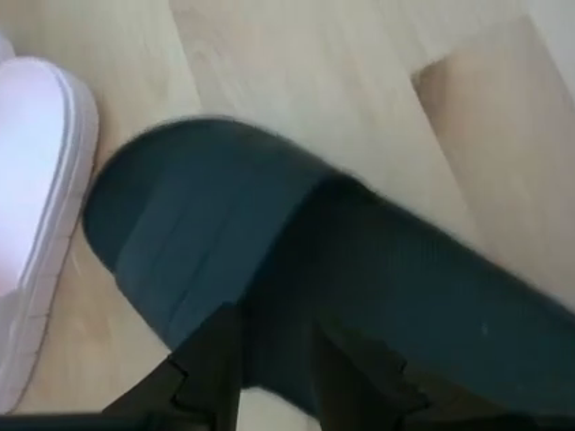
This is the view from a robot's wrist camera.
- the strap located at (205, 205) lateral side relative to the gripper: Left.
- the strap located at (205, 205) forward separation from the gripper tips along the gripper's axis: 6 centimeters.
